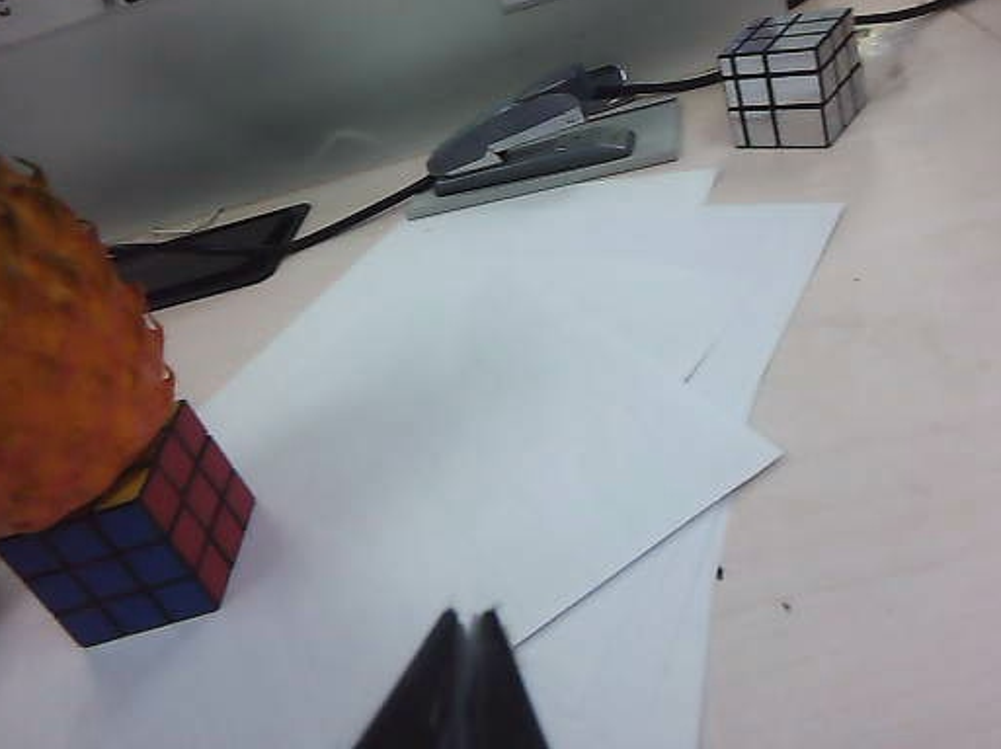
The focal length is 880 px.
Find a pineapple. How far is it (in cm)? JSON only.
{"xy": [41, 377], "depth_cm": 27.2}
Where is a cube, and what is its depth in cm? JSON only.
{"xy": [141, 562], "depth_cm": 31.2}
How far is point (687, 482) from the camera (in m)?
0.31
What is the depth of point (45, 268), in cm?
27.6
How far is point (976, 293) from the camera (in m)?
0.35
